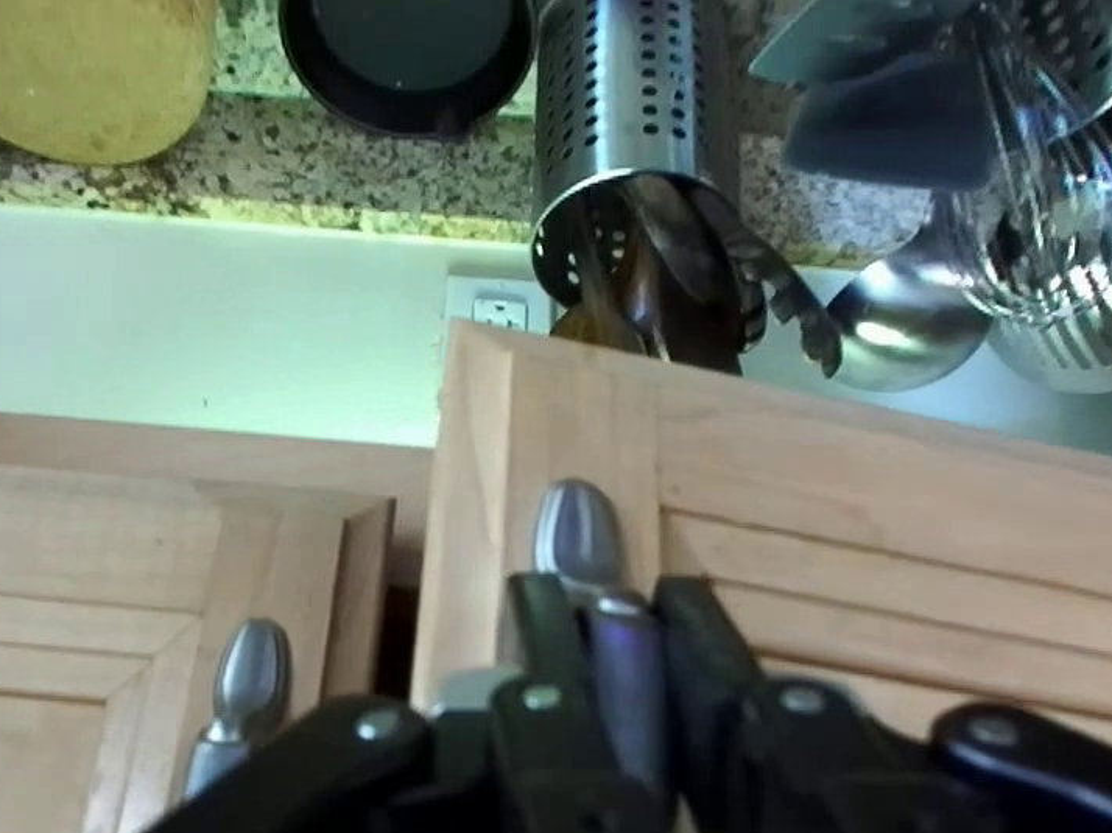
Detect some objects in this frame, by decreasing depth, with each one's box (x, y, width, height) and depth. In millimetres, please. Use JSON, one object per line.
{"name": "white electrical outlet", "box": [445, 274, 109, 59], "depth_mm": 723}
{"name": "metal ladle", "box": [829, 193, 163, 199], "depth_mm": 570}

